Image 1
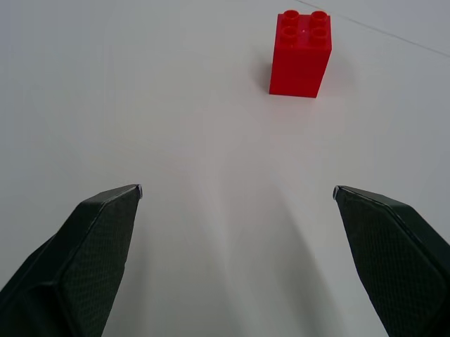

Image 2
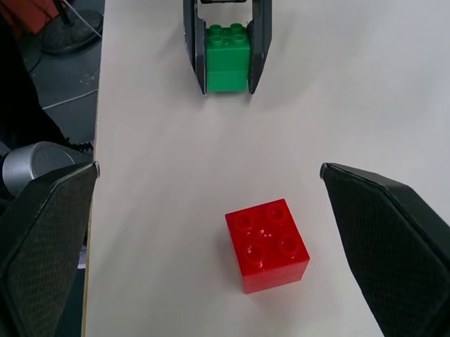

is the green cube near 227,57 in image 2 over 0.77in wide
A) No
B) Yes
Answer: B
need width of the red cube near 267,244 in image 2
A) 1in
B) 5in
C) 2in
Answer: A
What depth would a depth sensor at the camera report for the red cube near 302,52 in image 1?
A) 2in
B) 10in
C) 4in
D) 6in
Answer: D
